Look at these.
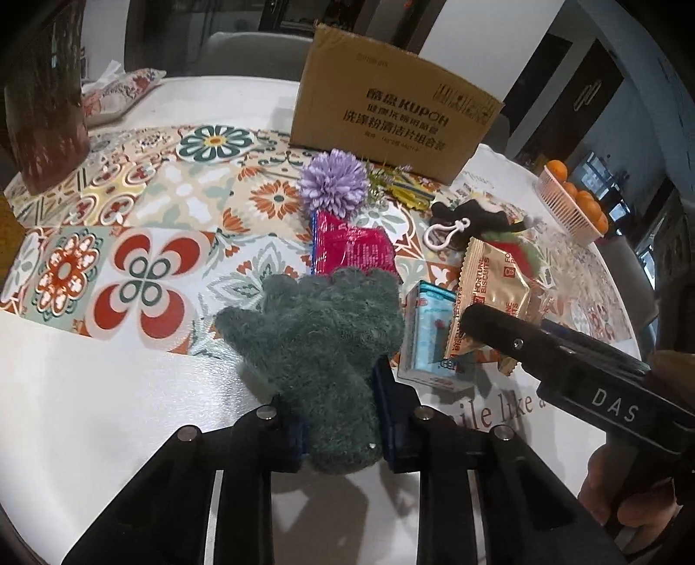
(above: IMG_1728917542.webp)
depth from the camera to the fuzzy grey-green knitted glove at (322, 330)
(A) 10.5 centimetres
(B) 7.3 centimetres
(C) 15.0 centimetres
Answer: A
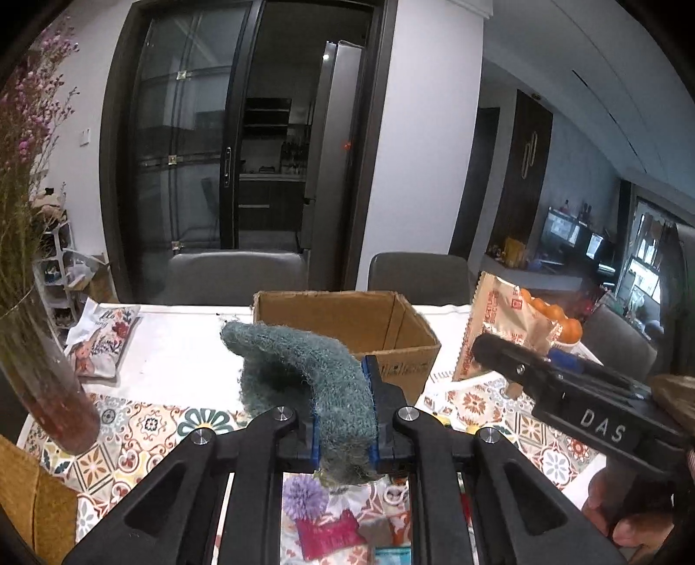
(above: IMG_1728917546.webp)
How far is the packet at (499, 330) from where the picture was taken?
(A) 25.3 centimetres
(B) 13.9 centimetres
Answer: B
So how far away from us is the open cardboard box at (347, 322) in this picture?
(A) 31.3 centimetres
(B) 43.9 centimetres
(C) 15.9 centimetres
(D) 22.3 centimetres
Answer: B
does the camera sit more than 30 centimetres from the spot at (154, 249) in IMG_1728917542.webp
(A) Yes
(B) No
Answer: B
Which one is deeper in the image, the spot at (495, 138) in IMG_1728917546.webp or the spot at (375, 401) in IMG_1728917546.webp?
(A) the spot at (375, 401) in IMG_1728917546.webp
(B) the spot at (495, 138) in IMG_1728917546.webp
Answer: B
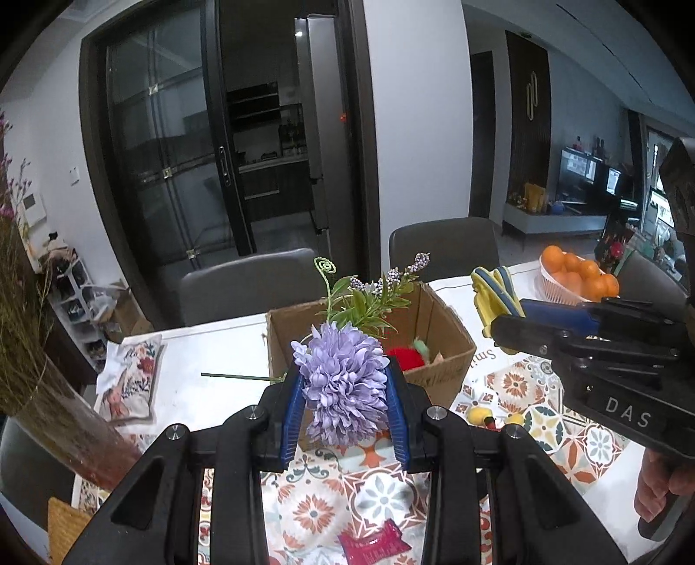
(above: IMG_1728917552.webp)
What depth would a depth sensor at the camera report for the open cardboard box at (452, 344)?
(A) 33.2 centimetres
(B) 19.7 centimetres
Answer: A
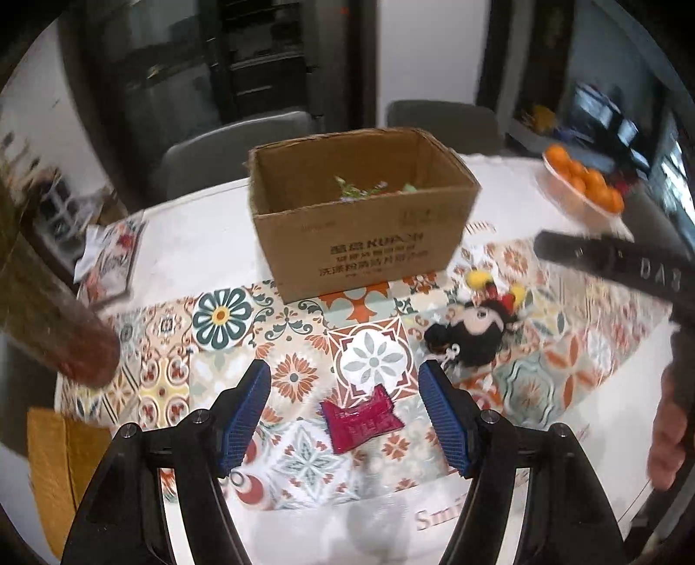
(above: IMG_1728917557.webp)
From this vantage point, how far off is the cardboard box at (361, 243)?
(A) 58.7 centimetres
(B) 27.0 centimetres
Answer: B
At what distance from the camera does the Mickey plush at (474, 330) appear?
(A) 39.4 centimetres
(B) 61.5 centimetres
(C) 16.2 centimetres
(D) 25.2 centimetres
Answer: D
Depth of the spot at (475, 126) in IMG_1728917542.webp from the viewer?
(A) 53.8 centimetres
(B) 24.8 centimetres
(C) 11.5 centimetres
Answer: B
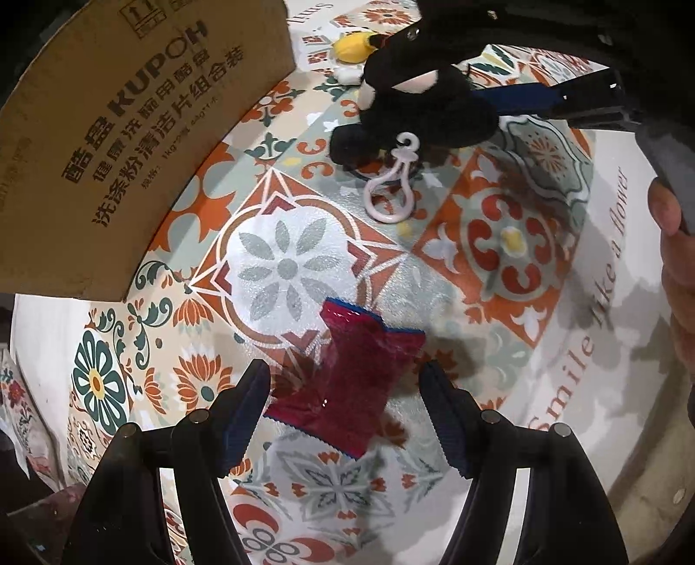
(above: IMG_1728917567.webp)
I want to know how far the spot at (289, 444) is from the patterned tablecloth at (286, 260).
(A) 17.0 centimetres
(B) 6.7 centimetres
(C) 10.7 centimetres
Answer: C
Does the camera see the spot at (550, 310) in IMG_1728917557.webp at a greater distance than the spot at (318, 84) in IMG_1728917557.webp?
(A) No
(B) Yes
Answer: A
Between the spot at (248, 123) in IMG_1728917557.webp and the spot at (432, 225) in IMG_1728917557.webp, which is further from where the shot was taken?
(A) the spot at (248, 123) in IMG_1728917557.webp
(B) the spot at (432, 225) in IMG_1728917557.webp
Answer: A
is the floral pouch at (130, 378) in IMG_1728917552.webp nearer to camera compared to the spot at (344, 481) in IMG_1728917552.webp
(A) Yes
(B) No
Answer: B
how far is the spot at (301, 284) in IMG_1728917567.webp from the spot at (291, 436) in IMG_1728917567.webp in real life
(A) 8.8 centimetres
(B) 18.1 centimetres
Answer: A
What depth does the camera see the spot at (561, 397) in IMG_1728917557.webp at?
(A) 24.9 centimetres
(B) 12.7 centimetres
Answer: A
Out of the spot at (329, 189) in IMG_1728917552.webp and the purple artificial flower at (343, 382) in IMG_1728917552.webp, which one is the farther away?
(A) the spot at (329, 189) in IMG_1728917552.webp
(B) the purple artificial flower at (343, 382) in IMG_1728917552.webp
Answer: A
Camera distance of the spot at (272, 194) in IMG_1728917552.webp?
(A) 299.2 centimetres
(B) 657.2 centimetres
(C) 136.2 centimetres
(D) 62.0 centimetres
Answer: A
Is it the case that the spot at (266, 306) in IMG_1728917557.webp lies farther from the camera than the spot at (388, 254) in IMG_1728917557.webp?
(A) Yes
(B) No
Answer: A
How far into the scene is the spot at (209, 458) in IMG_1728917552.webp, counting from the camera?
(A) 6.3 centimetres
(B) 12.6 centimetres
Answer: A
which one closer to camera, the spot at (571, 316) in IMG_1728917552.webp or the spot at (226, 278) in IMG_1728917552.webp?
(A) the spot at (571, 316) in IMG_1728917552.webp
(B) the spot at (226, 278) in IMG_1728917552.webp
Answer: A
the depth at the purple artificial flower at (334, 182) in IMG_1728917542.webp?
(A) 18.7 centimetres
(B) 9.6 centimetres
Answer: A
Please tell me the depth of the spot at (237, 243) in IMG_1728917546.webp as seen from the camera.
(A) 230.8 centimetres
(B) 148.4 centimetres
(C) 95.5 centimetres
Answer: B
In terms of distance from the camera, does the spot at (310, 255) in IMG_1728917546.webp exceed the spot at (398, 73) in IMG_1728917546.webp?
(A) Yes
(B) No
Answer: A
